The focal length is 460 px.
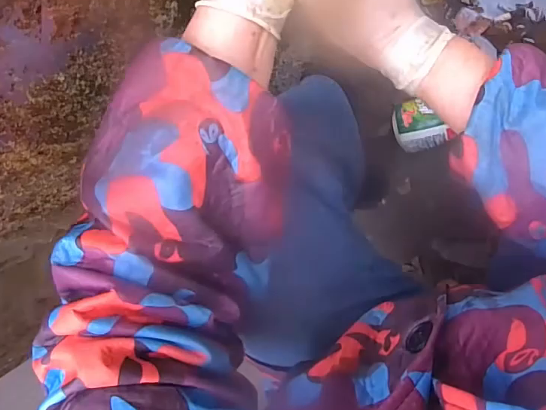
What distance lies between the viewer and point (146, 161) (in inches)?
9.98

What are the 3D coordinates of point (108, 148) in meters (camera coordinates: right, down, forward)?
(-0.101, -0.031, 0.268)

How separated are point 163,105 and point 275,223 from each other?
0.325 feet

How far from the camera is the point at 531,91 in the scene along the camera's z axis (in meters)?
0.229

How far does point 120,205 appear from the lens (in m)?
0.249

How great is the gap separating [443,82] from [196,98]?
0.144 meters

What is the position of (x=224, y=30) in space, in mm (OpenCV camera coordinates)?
(-29, -99, 250)

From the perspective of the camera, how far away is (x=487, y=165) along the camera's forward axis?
0.245 meters

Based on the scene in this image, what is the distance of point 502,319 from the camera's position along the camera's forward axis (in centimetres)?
22.0

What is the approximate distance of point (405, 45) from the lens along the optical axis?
25.2cm

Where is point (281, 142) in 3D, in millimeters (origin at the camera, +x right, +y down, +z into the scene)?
(5, -37, 274)

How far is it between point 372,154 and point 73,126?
532 mm

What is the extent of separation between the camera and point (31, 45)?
0.225m

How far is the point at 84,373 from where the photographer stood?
0.682ft

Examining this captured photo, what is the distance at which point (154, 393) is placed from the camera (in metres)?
0.219
